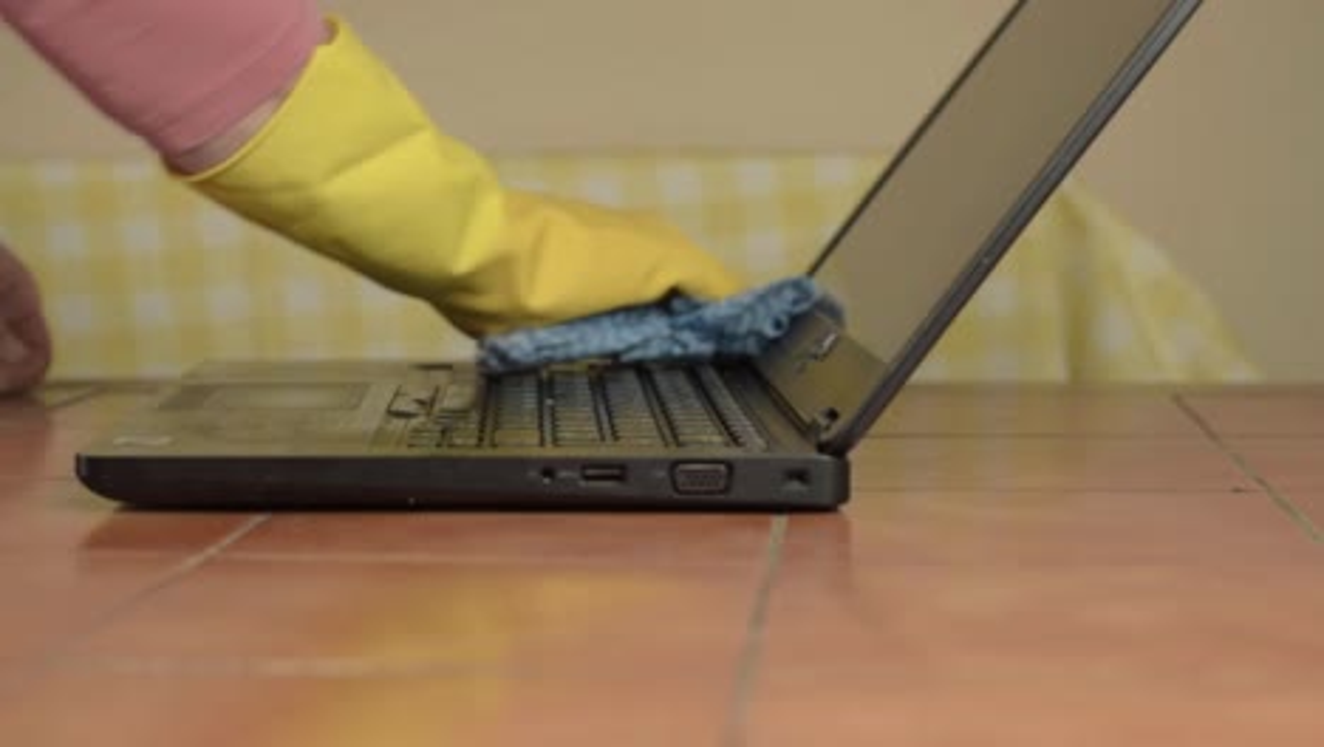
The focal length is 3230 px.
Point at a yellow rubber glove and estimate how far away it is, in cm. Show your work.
Location: (439, 207)
Edge pixels: (253, 140), (734, 292)
Span in the image = sqrt((734 - 253)^2 + (292 - 140)^2) = 504 px
Real span ≈ 16.1 cm
Depth = focal length * real span / span in the image = 3230 * 16.1 / 504 = 103.2 cm
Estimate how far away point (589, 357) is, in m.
1.201
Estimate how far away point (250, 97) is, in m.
0.929
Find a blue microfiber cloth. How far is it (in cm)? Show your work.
Location: (663, 329)
Edge pixels: (479, 357), (838, 307)
Span in the image = sqrt((838 - 479)^2 + (357 - 307)^2) = 362 px
Real span ≈ 13.5 cm
Depth = focal length * real span / span in the image = 3230 * 13.5 / 362 = 120.5 cm
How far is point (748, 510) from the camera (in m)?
0.947
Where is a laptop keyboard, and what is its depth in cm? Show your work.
Location: (589, 411)
Edge pixels: (403, 434), (742, 408)
Span in the image = sqrt((742 - 403)^2 + (434 - 408)^2) = 340 px
Real span ≈ 11.1 cm
Depth = focal length * real span / span in the image = 3230 * 11.1 / 340 = 105.5 cm
